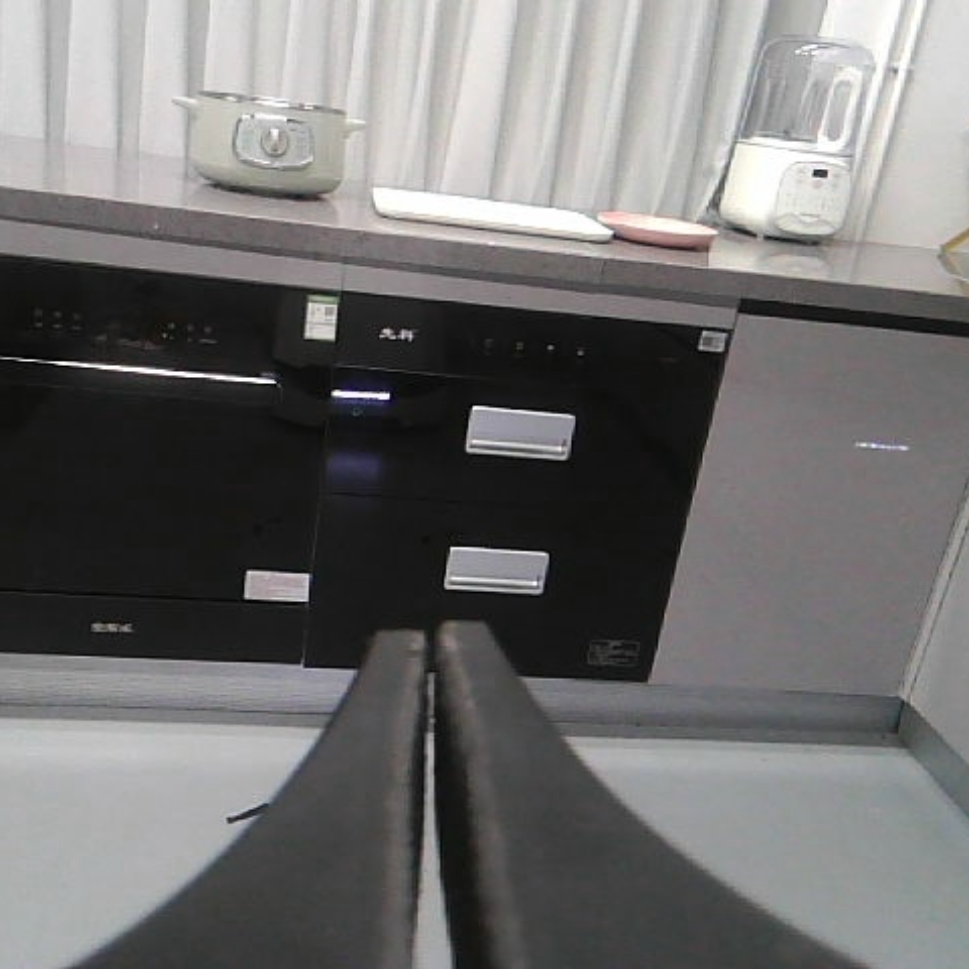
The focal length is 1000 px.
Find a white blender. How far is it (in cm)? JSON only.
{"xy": [790, 176], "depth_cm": 182.8}
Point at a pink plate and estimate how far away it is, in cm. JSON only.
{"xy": [655, 231], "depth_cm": 156.0}
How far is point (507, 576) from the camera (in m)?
1.597
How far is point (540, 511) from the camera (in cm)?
156.1
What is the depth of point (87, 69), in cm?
183.4
